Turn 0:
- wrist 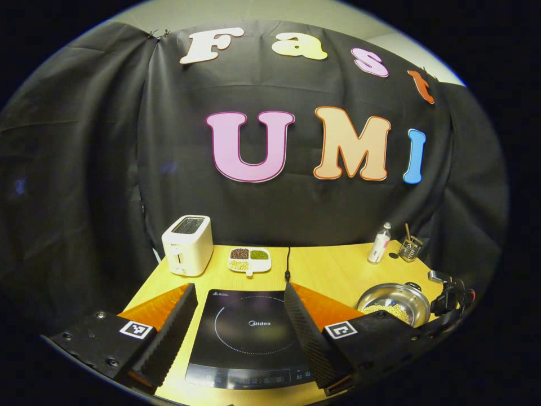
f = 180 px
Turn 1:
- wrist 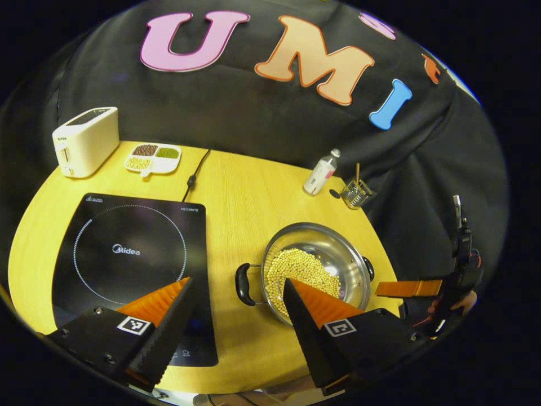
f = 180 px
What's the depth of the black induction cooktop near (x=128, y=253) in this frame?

about 19.8 centimeters

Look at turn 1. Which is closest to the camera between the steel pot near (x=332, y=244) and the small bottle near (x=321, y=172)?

the steel pot

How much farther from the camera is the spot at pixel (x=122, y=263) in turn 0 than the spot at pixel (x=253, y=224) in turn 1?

15.2 centimeters

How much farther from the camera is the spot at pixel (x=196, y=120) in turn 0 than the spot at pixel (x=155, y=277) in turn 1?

38.2 centimeters

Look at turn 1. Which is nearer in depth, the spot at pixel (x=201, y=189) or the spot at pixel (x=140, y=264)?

the spot at pixel (x=140, y=264)

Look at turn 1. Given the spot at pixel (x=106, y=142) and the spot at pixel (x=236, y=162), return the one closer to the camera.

the spot at pixel (x=106, y=142)

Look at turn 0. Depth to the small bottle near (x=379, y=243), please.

about 56.8 centimeters

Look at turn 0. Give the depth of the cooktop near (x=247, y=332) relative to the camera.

about 28.2 centimeters

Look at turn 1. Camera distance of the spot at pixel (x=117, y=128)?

about 35.7 centimeters

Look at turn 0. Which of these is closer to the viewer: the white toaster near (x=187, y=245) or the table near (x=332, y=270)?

the white toaster

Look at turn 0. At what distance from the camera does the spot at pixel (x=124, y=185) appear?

about 56.8 centimeters

